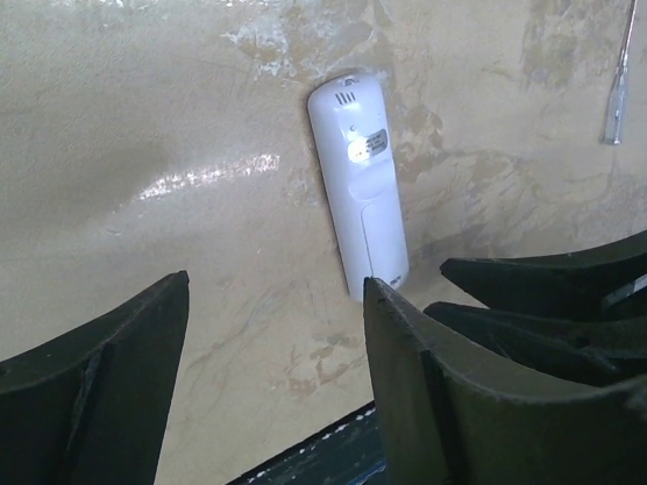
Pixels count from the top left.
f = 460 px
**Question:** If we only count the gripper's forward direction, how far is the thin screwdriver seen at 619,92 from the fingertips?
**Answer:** roughly 270 mm

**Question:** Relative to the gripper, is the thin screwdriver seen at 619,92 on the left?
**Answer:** nope

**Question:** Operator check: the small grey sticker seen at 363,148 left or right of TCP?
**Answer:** right

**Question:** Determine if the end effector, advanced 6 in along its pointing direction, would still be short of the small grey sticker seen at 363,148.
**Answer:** nope

